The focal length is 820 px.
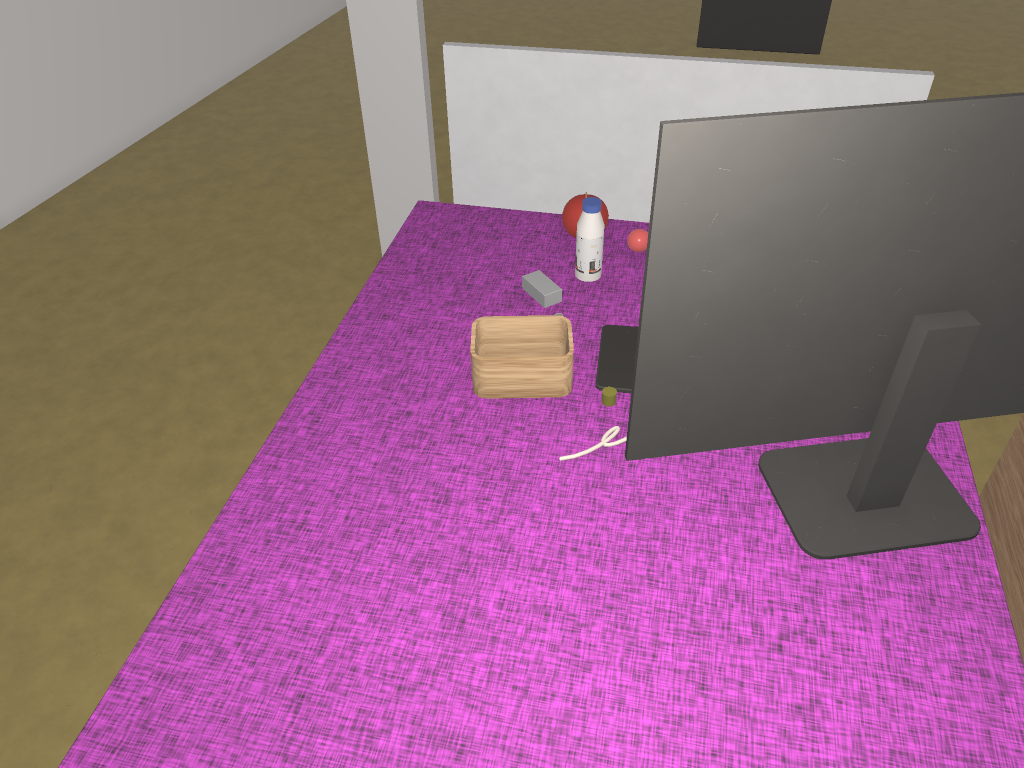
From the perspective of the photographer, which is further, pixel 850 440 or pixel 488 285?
pixel 488 285

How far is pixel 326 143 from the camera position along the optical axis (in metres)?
3.297

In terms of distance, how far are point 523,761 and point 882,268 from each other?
571mm

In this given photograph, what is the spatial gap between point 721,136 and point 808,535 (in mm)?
504

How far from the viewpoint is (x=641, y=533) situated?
0.963 meters

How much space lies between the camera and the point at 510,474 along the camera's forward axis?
3.401ft

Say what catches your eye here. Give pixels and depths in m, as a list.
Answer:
- monitor [836, 305]: 0.788 m
- bin [522, 343]: 1.201 m

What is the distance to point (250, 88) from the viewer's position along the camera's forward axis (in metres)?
3.751

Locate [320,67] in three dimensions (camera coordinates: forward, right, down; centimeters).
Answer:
(393.7, -92.2, -152.4)

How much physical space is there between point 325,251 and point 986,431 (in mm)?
1976

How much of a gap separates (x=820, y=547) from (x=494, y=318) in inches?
20.74

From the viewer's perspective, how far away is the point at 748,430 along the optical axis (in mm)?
887

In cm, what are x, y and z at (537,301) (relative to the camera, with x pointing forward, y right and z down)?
(131.7, 4.1, -13.3)

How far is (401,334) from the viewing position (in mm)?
1260

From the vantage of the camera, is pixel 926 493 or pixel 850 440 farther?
pixel 850 440

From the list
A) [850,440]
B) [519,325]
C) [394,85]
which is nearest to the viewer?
[850,440]

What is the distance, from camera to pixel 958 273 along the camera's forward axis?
30.90 inches

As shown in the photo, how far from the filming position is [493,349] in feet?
3.963
